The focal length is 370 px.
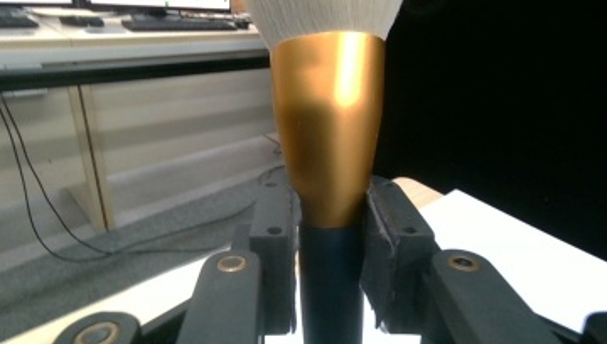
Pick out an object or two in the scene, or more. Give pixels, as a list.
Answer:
- large brush (329,233)

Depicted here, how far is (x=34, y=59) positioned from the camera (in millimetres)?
995

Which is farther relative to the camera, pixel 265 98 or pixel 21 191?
pixel 265 98

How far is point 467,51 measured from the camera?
1156 mm

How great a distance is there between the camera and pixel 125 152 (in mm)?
1359

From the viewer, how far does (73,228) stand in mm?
1407

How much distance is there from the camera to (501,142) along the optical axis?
3.703ft

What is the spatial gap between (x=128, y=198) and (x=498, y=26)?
1.548 metres

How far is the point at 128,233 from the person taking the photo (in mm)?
1426

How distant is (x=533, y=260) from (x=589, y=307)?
8.0cm

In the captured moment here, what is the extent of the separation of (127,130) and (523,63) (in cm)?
130.1

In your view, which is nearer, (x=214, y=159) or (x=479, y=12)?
(x=479, y=12)

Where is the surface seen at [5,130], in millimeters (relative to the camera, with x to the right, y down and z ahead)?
(-874, -121, 1042)

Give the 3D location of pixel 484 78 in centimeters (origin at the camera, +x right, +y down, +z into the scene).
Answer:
(55.1, -28.5, 113.6)

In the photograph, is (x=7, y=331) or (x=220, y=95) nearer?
(x=7, y=331)

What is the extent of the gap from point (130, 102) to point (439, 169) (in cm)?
113.3

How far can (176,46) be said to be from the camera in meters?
1.284

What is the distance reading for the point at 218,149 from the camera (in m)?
2.049
